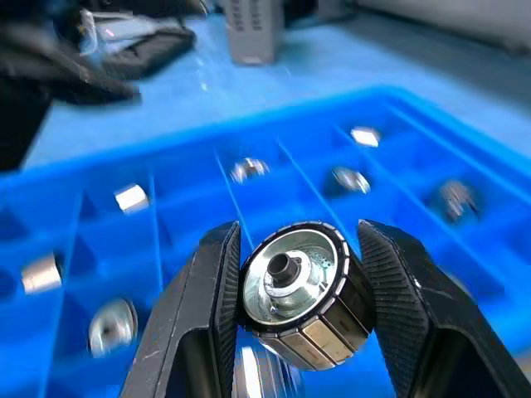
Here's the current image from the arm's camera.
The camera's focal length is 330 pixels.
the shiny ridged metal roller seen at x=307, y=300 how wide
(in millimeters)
Close to 38 millimeters.

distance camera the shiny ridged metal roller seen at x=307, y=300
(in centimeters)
I'd say 7.6 centimeters.

